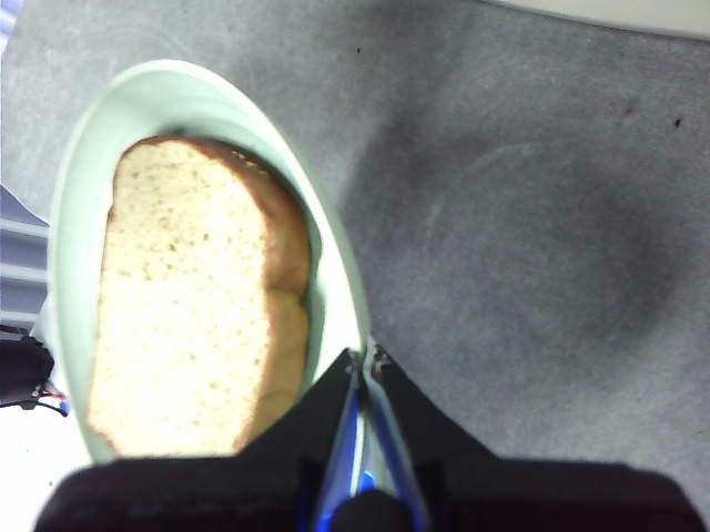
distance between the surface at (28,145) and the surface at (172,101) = 521 mm
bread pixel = (183,300)
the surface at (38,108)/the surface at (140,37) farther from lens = The surface at (38,108)
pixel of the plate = (67,222)
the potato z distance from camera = Not in view
